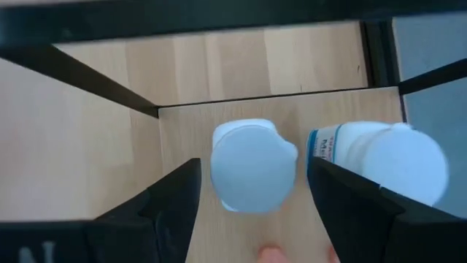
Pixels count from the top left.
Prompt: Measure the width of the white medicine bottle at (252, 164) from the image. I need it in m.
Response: 0.038 m, roughly.

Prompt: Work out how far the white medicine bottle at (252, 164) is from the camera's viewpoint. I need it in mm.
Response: Somewhere near 105 mm.

